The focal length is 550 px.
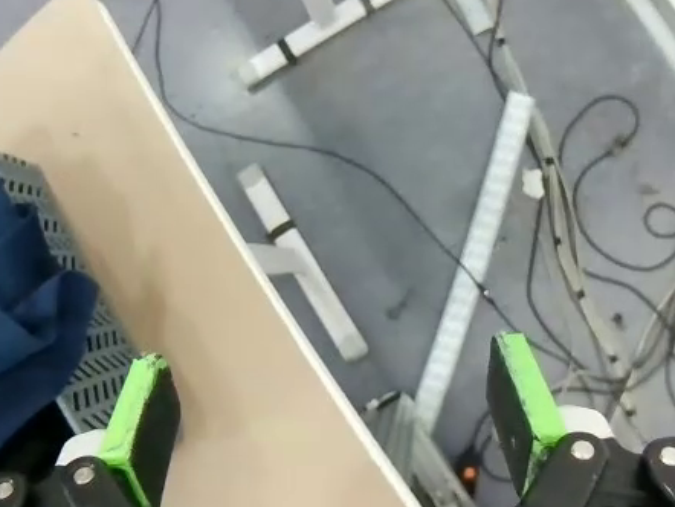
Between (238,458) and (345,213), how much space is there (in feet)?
3.023

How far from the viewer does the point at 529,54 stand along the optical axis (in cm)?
123.2

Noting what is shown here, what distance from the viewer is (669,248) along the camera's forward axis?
117.1 centimetres

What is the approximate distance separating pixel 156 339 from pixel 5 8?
1.642m

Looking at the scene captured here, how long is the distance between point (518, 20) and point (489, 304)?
69.3 centimetres

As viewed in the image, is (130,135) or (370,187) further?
(370,187)

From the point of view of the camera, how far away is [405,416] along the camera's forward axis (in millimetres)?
1193

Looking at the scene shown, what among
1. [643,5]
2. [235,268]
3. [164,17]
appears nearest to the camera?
[235,268]

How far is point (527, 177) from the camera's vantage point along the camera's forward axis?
123.0cm

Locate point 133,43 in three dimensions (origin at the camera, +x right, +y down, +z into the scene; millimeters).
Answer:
(-560, -570, 1383)

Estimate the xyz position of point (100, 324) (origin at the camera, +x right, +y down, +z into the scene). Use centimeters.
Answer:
(-17.8, 5.4, 39.2)

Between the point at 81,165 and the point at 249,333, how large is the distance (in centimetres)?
20.2

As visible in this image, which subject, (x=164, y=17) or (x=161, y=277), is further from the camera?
(x=164, y=17)

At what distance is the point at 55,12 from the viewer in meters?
0.440

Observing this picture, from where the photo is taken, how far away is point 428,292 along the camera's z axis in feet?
4.138

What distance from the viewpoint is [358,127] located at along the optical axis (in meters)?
1.291

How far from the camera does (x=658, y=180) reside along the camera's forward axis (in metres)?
1.176

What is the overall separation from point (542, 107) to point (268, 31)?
0.703 m

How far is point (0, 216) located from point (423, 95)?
1109 millimetres

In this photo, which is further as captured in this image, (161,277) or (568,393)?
(568,393)

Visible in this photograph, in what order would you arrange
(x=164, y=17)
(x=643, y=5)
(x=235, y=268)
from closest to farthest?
1. (x=235, y=268)
2. (x=643, y=5)
3. (x=164, y=17)

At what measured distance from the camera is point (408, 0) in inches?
50.27

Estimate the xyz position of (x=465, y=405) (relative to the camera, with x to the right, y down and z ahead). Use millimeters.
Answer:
(296, 355, 1246)
